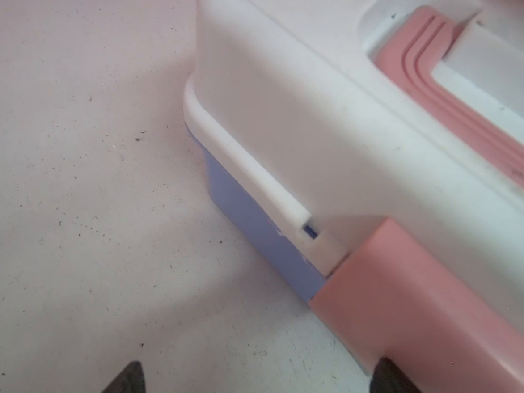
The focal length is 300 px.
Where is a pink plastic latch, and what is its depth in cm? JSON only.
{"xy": [428, 313], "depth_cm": 7.6}
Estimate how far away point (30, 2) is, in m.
0.290
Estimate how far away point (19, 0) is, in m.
0.290
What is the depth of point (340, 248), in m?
0.111
